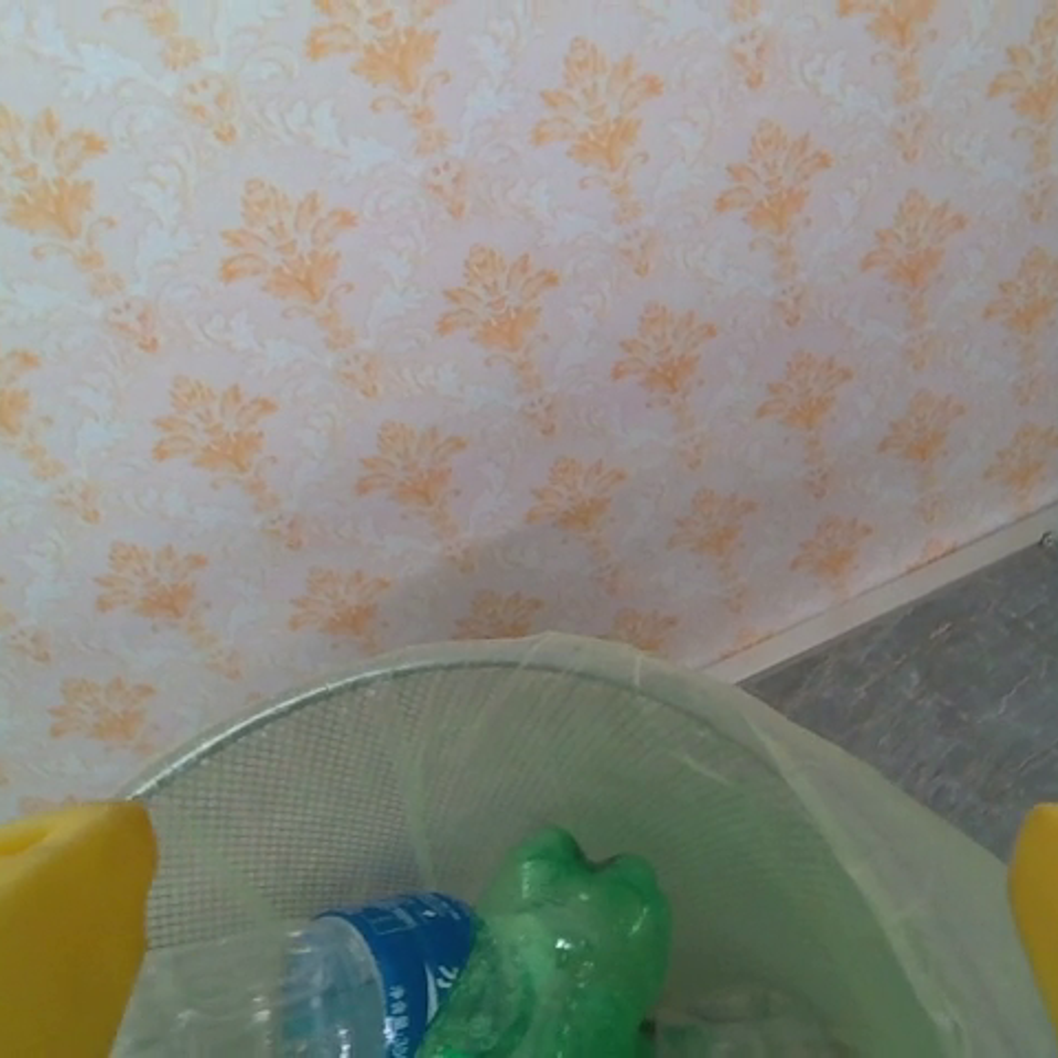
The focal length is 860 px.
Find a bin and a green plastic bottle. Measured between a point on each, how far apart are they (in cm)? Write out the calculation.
Bin: pixel (371, 748), depth ≈ 26.9 cm
Green plastic bottle: pixel (567, 964), depth ≈ 24.8 cm
Gap in the image plane ≈ 8.4 cm
Depth gap = 26.9 - 24.8 = 2.1 cm
Total distance = √(gap in the image plane² + depth gap²) = √(8.4² + 2.1²) = 8.7 cm
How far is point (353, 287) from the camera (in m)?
0.377
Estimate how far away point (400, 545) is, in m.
0.465
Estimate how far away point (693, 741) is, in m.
0.220
